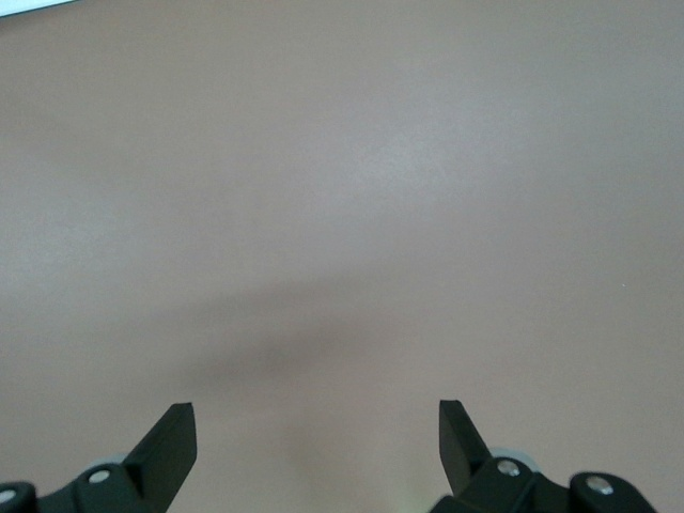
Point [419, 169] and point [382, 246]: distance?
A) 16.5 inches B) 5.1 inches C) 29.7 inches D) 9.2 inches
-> B
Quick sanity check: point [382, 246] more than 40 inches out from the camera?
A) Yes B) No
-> B
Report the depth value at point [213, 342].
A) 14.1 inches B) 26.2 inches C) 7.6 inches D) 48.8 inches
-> B
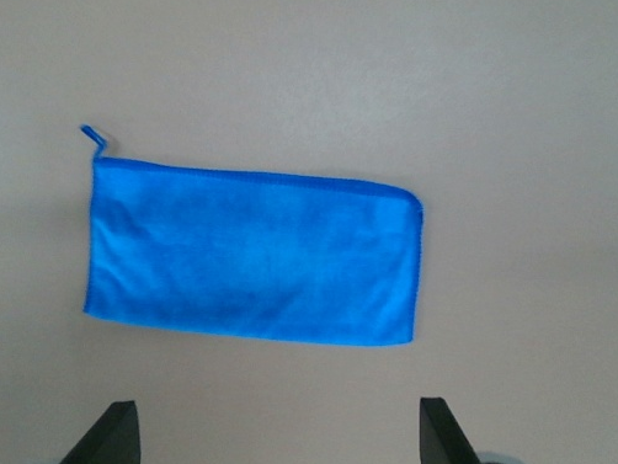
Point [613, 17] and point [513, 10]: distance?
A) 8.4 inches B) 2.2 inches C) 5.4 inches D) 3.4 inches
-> D
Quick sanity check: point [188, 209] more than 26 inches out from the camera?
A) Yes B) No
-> B
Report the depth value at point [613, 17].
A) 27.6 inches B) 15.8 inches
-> B
